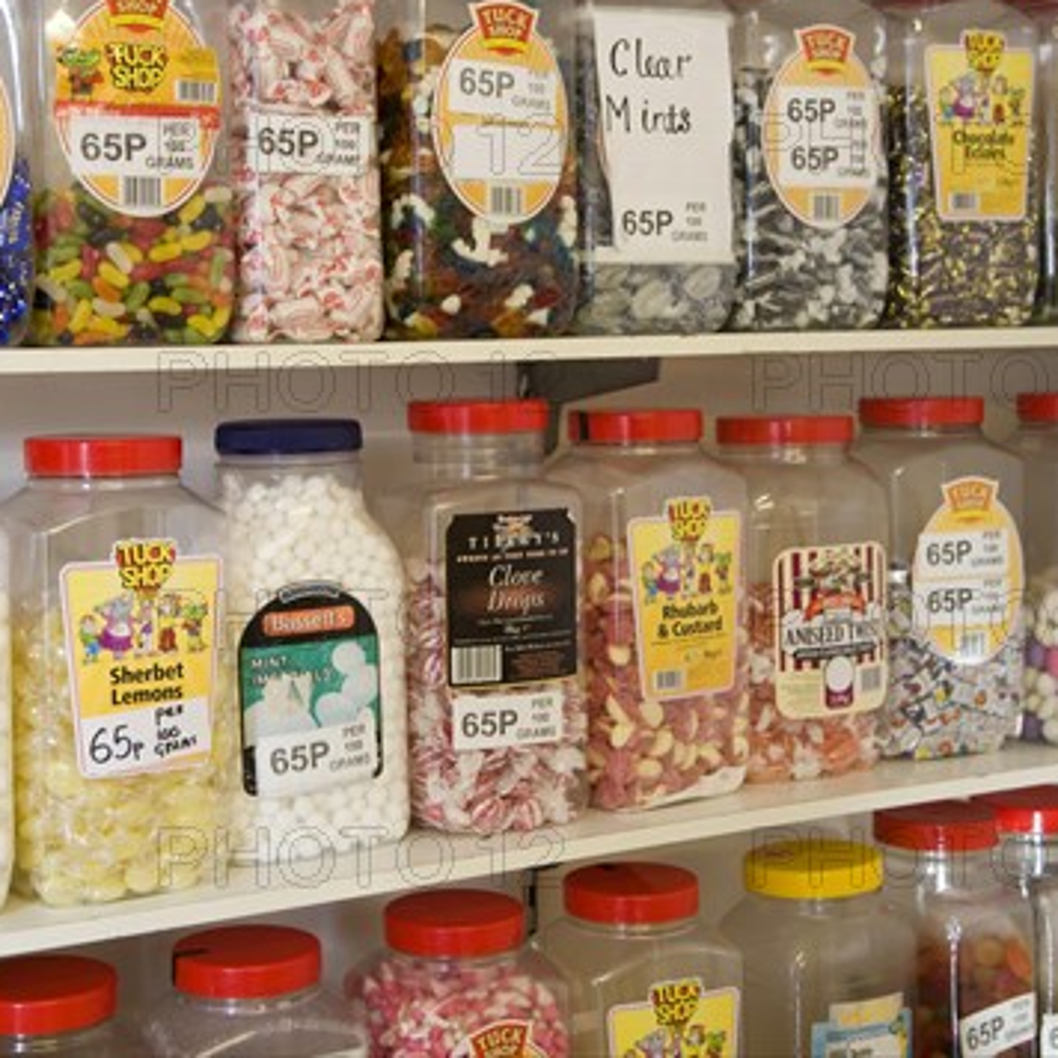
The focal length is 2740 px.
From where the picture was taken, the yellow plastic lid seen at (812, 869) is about 1.81 metres away.
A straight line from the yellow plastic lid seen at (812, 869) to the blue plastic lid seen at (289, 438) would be 0.47 metres long.
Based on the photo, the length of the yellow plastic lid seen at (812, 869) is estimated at 0.09 metres.
